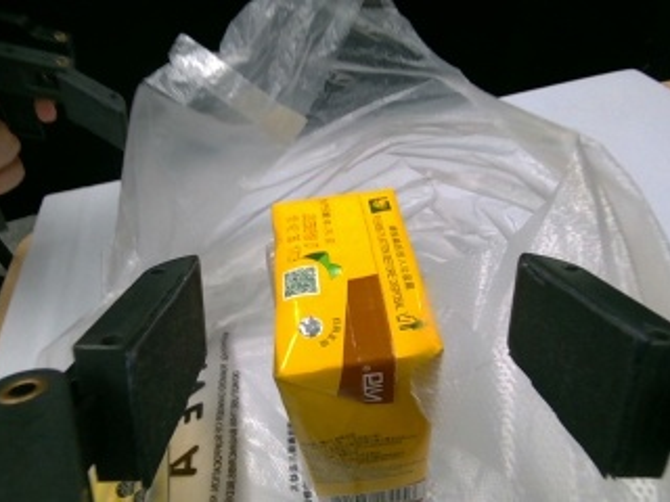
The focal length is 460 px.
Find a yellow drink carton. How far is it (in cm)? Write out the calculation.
Location: (356, 335)
Edges: (274, 346), (440, 344)
Apparent size = sqrt((440 - 274)**2 + (346 - 344)**2) = 166 px
Real size ~ 3.8 cm
Distance = focal length * real size / apparent size = 460 * 3.8 / 166 = 10.5 cm
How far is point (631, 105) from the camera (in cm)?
34.9
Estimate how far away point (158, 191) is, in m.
0.179
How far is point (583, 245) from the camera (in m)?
0.106
